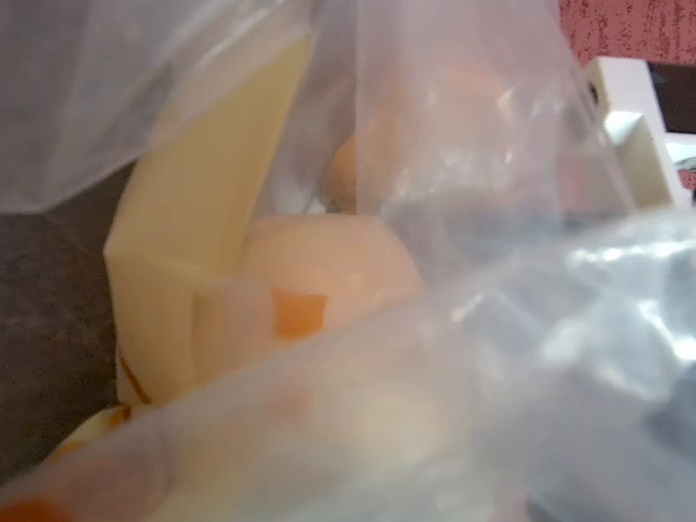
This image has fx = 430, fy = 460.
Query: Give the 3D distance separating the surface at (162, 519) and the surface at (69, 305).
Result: Roughly 5 centimetres.
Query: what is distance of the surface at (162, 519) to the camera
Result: I'd say 7 centimetres.
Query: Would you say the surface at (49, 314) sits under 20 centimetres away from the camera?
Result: Yes.
